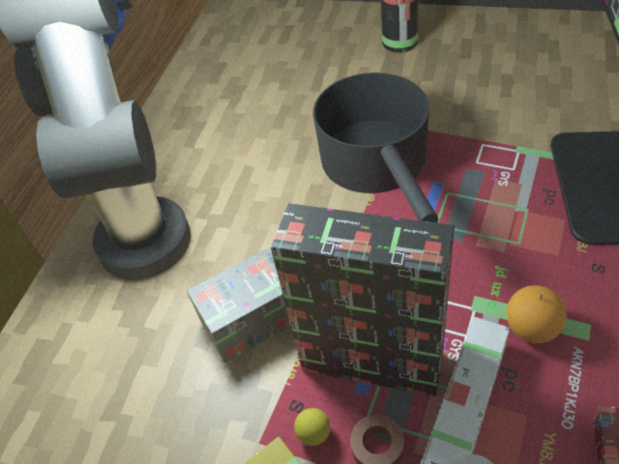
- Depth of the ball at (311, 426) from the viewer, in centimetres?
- Roughly 69.1 centimetres
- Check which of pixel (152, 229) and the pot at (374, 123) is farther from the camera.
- The pot at (374, 123)
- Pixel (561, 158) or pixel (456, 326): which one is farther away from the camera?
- Pixel (561, 158)
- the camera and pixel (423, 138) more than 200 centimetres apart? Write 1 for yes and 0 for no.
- 0
